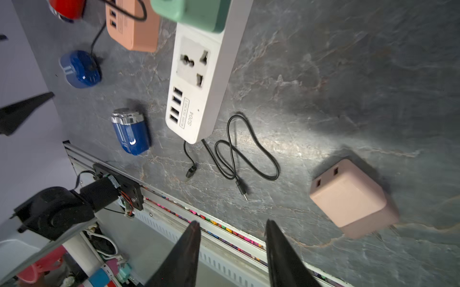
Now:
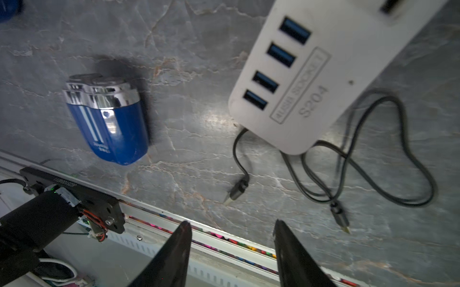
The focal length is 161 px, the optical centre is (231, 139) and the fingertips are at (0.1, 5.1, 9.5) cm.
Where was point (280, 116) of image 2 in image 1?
[182, 125]
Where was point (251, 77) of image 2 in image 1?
[170, 109]
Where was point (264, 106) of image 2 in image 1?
[177, 121]
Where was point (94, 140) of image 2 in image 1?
[122, 141]
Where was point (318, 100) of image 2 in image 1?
[191, 118]
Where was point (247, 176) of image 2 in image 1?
[192, 162]
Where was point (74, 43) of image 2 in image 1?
[119, 93]
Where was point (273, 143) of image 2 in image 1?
[184, 139]
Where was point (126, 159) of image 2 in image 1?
[137, 152]
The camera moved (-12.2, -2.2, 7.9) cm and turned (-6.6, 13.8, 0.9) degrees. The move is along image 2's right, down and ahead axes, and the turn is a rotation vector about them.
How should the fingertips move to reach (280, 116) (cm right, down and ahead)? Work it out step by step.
In image 1: (182, 125)
Lens distortion: small
Corrected for the turn = (182, 125) rotated by (6.6, -13.8, -0.9) degrees = (133, 104)
Disparity in x = 133 − 280 = -147 px
Pixels from centre = 133 − 231 = -98 px
Depth = (focal length × move right − pixels from centre × move ahead) ÷ disparity = (161 × (-12.2) − (-98) × 7.9) ÷ (-147) = (-1964.2 − (-774.2)) ÷ (-147) = -1190 ÷ (-147) = 8.1 cm
Right of the camera = (x − centre x) × depth ÷ focal length = (280 − 231) × 8.1 ÷ 161 = 2.5 cm
Down from the camera = (y − centre y) × depth ÷ focal length = (116 − 139) × 8.1 ÷ 161 = -1.2 cm
From the fingertips = (right, down, depth) − fingertips = (2.5, -1.2, 8.1) − (0.1, 5.1, 9.5) = (2.4, -6.3, -1.4) cm
Would closing now pinch that exact spot? no
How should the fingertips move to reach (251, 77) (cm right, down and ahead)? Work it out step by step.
In image 1: (170, 109)
Lens distortion: small
Corrected for the turn = (170, 109) rotated by (6.6, -13.8, -0.9) degrees = (116, 85)
Disparity in x = 116 − 251 = -135 px
Pixels from centre = 116 − 231 = -115 px
Depth = (focal length × move right − pixels from centre × move ahead) ÷ disparity = (161 × (-12.2) − (-115) × 7.9) ÷ (-135) = (-1964.2 − (-908.5)) ÷ (-135) = -1055.7 ÷ (-135) = 7.8 cm
Right of the camera ≈ 1.0 cm
Down from the camera ≈ -2.8 cm
From the fingertips = (right, down, depth) − fingertips = (1.0, -2.8, 7.8) − (0.1, 5.1, 9.5) = (0.9, -7.9, -1.7) cm
Would closing now pinch that exact spot? no
